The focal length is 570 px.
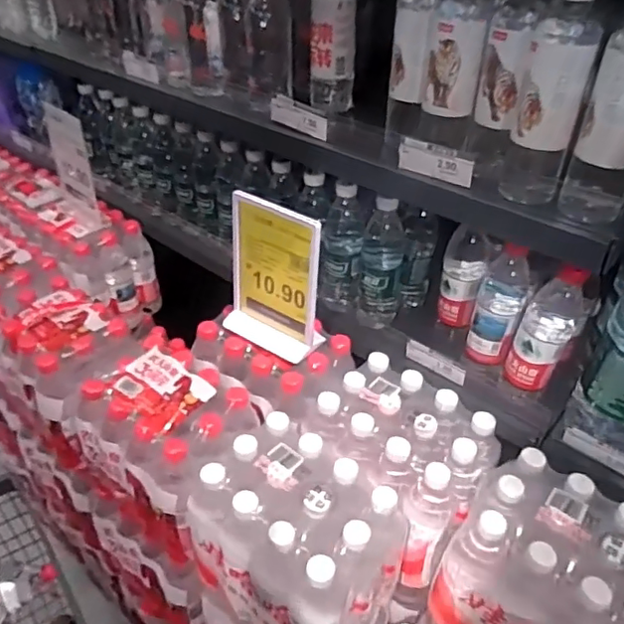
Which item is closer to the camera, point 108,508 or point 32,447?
point 108,508

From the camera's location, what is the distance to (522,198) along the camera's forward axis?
665mm

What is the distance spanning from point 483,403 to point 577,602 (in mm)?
281

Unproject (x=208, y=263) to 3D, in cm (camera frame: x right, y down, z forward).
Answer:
(-23.2, -10.7, 126.6)

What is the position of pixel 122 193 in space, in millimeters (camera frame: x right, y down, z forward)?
(-444, -278, 1332)

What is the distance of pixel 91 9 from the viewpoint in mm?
1061

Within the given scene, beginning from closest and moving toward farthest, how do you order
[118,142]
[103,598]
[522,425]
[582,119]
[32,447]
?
[582,119]
[522,425]
[32,447]
[118,142]
[103,598]

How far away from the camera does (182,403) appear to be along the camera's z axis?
0.81 metres

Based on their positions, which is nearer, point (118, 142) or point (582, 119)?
point (582, 119)

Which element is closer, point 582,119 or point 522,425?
point 582,119

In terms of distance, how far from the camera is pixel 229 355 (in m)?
0.91

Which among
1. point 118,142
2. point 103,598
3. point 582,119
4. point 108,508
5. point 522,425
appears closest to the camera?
point 582,119

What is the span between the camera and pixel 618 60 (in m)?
0.52

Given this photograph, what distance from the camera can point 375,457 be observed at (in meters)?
0.77

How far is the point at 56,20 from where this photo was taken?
1.27 meters

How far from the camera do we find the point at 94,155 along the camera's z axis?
1353 mm

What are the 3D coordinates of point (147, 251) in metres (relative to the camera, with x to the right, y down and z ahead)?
(-0.369, -0.134, 1.270)

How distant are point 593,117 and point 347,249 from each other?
1.426 ft

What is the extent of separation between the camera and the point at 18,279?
1.07 metres

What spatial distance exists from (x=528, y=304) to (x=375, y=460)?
0.29 meters

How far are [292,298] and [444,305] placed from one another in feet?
0.79

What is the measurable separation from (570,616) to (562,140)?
51.3 cm

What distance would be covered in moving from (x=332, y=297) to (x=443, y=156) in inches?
16.01
